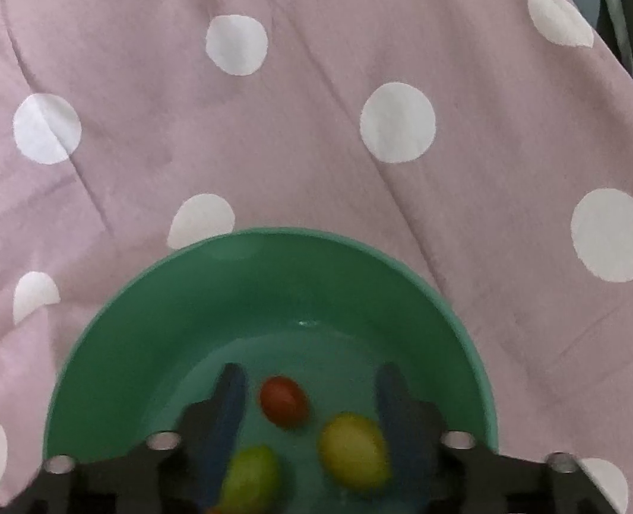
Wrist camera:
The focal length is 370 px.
straight-line distance the bowl located at <126, 320> to the yellow fruit located at <354, 451> = 139 mm
straight-line distance the green fruit located at <251, 484> to the red fruit located at <283, 399> = 50 mm
straight-line distance the point at <347, 356> to the point at <296, 365> = 32 mm
straight-line distance the point at <228, 284> to the point at <343, 348> = 78 mm
straight-line distance the point at <407, 246> to the point at <117, 156> = 271 mm
depth to the yellow fruit located at <354, 451> = 153 mm
depth to the point at <347, 356> = 210 mm
